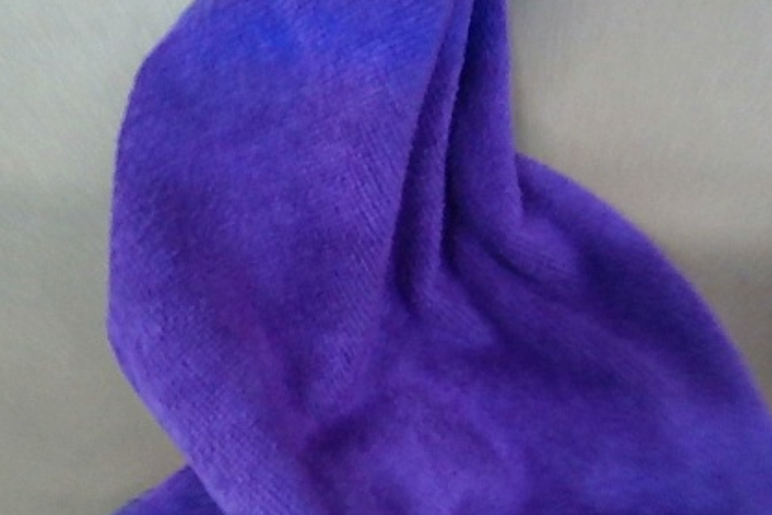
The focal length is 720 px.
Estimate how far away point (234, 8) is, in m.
0.125
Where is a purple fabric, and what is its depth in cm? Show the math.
Location: (443, 417)
Edges: (109, 276), (703, 303)
Apparent size = √((703 − 109)² + (303 − 276)²) = 595 px
True size ≈ 10.9 cm
Distance = focal length × true size / apparent size = 720 × 10.9 / 595 = 13.2 cm
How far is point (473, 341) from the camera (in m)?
0.145
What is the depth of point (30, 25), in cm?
14.9
